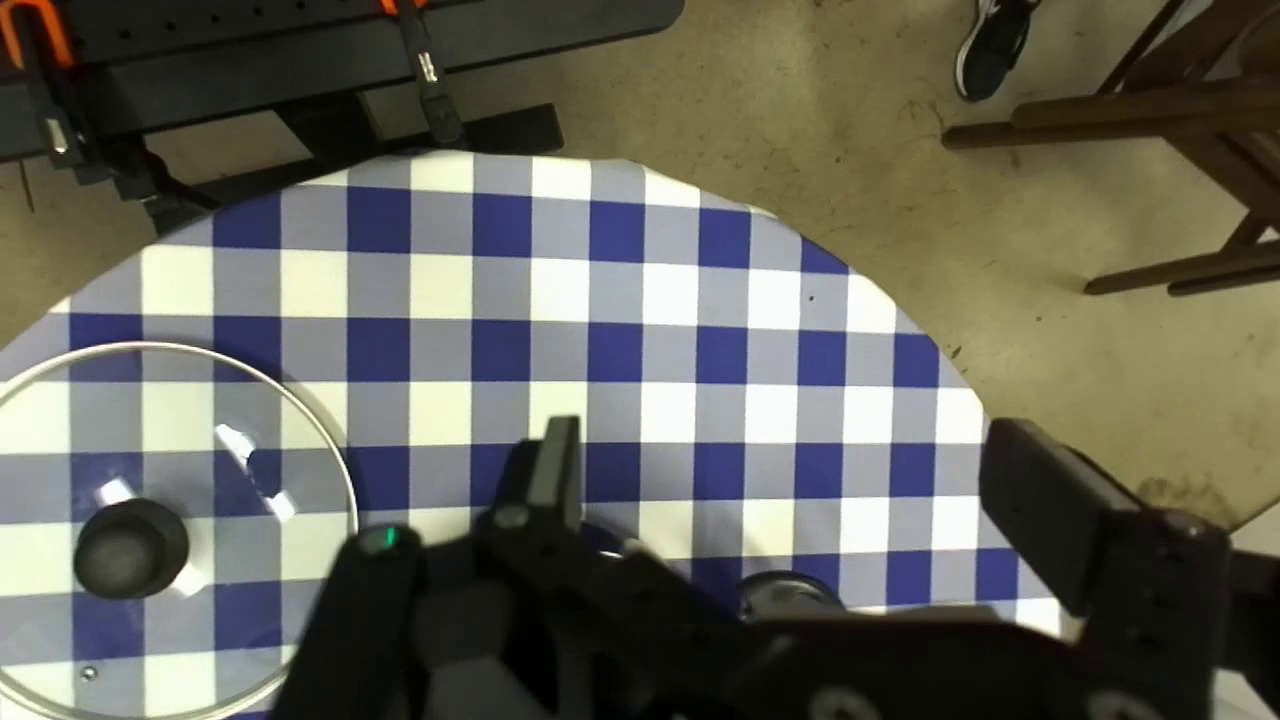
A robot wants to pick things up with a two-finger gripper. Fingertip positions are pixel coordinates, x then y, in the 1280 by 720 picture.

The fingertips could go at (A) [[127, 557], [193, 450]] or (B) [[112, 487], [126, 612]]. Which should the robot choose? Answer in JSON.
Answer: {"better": "B", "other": "finger_hits_object"}

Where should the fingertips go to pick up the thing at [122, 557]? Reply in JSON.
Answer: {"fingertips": [[96, 495], [176, 600]]}

